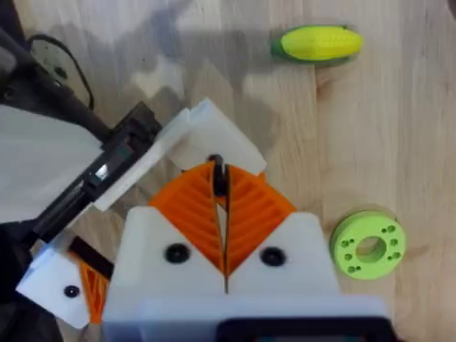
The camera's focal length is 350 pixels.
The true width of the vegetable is 3.5 cm.
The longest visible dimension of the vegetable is 9.1 cm.
